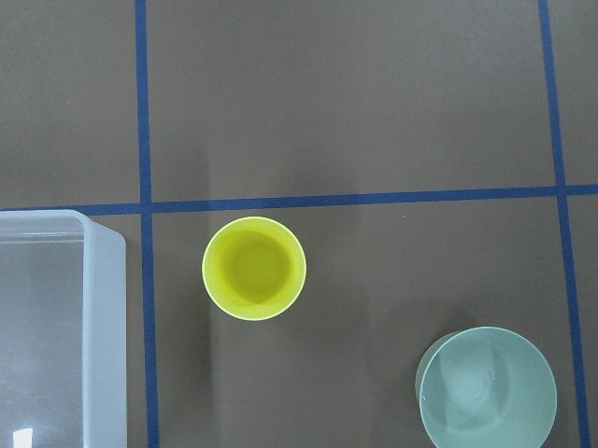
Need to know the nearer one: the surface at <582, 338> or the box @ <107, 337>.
The box @ <107, 337>.

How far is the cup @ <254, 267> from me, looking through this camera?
15.8 in.

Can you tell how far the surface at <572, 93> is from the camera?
17.1 in.

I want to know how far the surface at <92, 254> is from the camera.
12.1 in.

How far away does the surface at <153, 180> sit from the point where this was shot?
15.9 in.

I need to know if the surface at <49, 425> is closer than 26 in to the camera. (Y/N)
Y.

